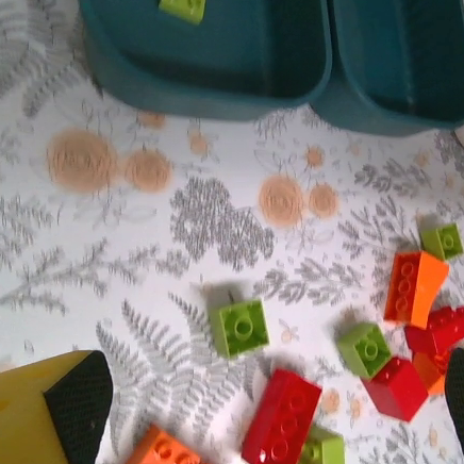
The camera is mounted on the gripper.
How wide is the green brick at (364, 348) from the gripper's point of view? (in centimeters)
Best guess: 3.6 cm.
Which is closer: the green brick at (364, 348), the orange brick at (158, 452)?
Closer: the orange brick
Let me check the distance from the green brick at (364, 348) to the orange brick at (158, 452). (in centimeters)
Around 16.7 cm.
